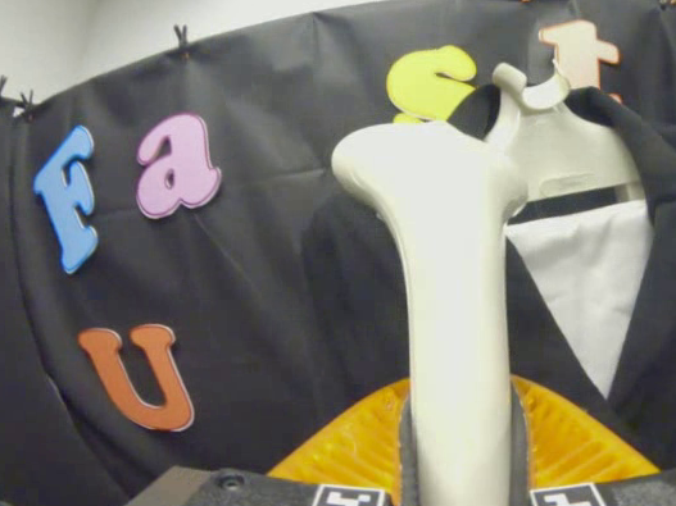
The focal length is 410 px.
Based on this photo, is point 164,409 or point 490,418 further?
point 164,409

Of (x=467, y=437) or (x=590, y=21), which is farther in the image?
(x=590, y=21)

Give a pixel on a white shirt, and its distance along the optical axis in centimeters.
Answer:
(591, 285), 24.8 centimeters

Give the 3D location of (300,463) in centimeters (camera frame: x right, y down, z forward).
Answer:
(-1.5, 6.2, 9.5)

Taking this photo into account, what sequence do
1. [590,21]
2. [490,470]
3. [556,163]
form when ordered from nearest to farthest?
[490,470] → [556,163] → [590,21]

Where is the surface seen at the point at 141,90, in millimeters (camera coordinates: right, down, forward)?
(-497, -398, 817)

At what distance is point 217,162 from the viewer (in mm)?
781

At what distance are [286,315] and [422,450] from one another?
0.677 m

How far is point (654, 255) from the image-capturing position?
8.81 inches

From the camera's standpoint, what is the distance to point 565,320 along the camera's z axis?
0.818 ft

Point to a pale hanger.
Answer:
[553,137]

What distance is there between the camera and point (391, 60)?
72.8 centimetres

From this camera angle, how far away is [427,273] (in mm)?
125

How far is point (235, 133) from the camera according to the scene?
772 millimetres

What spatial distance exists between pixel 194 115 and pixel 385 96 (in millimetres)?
404

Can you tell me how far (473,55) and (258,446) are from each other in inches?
40.70

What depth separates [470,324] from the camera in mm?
114

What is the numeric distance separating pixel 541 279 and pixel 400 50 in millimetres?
674

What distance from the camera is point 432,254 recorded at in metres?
0.125
